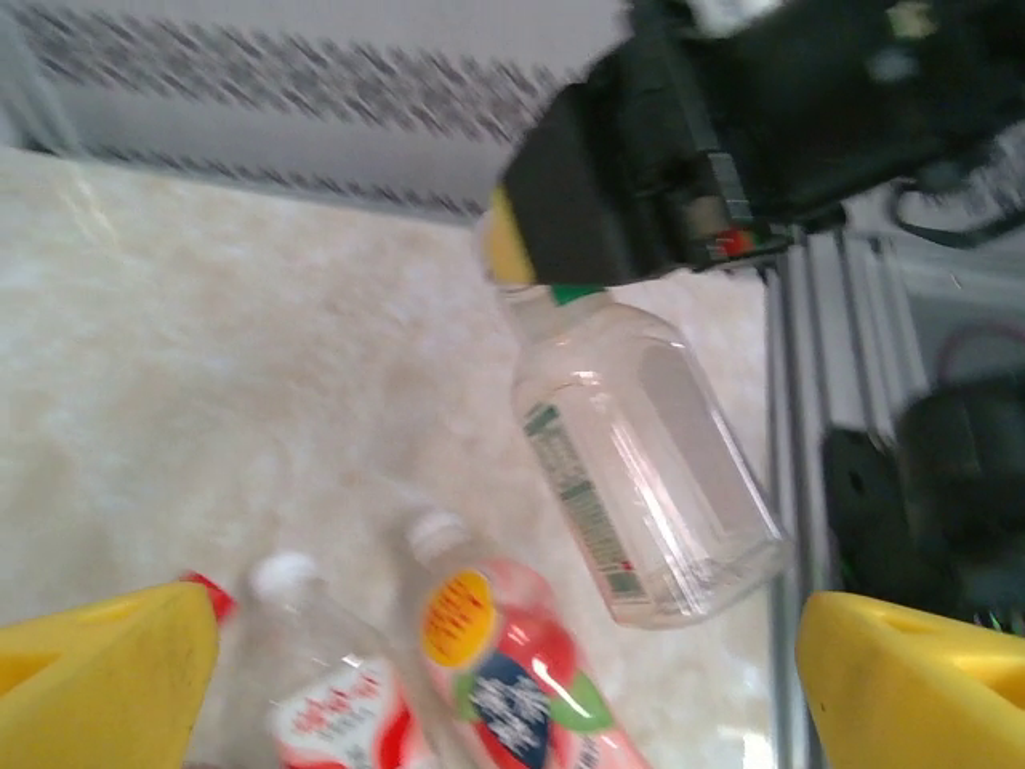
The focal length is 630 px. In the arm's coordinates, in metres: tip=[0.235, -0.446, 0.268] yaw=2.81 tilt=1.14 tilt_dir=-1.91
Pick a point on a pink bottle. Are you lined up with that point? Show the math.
Pink bottle: at (505, 681)
Spot straight below the gripper: below the picture
Offset right in the picture ≈ 0.006 m
Offset up in the picture ≈ 0.038 m
Picture right, in the arm's axes = (cos(yaw), sin(yaw)) = (cos(2.81), sin(2.81)) = (-0.946, 0.326)
Picture up, in the arm's axes = (-sin(yaw), cos(yaw)) = (-0.326, -0.946)
Move = offset right × picture right + offset up × picture up = 0.006 × (-0.946, 0.326) + 0.038 × (-0.326, -0.946) = (-0.018, -0.034) m
Target = tip + move = (0.235, -0.446) + (-0.018, -0.034) = (0.217, -0.480) m
Distance to move = √((-0.018)² + (-0.034)²) = 0.038 m
Lined up (within 0.02 m)? 0.038 ≥ 0.02, so no
